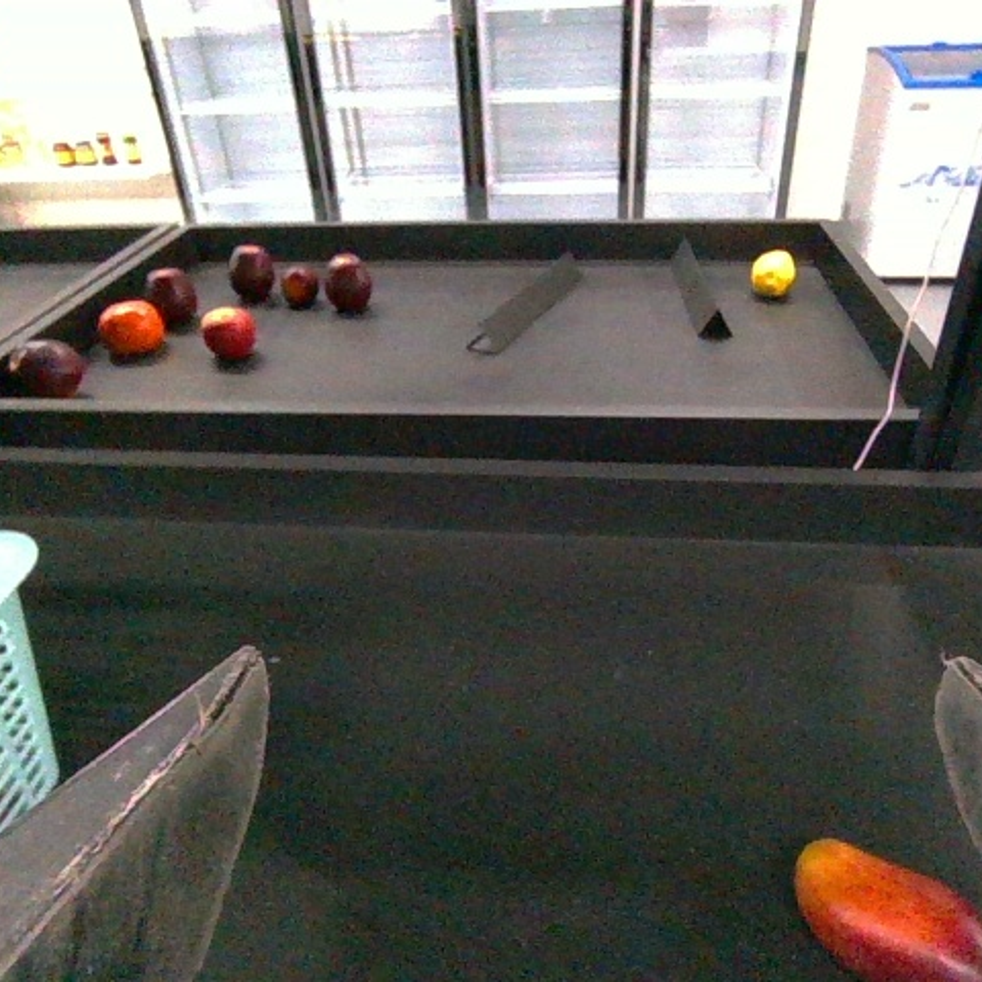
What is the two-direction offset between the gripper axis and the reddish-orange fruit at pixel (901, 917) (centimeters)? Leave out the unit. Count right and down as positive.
(18.9, 34.3)
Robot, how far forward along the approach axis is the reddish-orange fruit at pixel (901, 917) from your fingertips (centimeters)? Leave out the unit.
18.9
